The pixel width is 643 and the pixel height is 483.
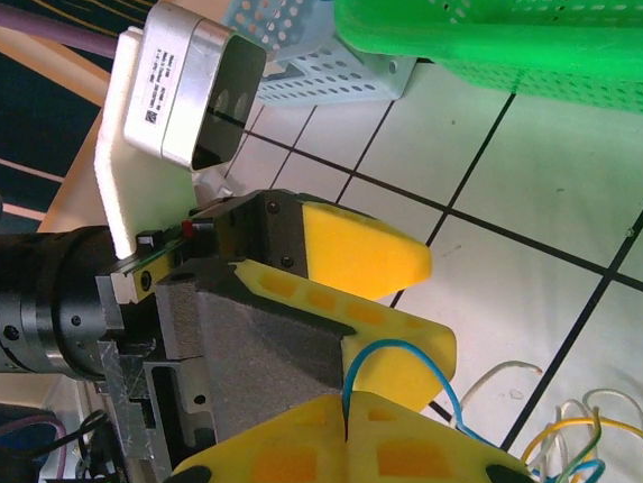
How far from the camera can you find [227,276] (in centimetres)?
11.1

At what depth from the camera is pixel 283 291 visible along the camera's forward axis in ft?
0.363

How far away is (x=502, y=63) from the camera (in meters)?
0.166

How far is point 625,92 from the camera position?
177 mm

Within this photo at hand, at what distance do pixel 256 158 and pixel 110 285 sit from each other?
1.182ft

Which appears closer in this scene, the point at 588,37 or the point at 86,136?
the point at 588,37

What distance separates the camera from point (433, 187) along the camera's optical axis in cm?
28.7

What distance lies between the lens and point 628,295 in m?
0.187

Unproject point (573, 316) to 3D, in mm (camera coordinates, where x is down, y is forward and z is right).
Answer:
(35, 200, 117)

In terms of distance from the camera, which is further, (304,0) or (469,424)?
(304,0)

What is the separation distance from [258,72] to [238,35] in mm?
16

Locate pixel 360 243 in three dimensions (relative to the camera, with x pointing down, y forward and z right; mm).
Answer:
(1, 191, 17)

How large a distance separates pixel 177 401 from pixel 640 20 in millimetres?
276

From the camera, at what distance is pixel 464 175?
0.897 ft

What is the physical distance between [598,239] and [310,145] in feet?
0.859

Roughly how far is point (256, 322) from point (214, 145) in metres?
0.061

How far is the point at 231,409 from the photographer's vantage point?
107mm

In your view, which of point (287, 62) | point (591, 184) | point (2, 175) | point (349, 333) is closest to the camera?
point (349, 333)

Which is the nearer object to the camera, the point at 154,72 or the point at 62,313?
the point at 154,72

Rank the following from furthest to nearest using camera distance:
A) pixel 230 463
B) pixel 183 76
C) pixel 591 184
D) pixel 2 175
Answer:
pixel 2 175
pixel 591 184
pixel 183 76
pixel 230 463

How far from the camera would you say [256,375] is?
10.2 centimetres

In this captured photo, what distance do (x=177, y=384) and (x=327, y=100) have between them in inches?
12.79

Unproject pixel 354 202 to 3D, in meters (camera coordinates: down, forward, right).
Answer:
(-0.029, 0.337, 0.025)
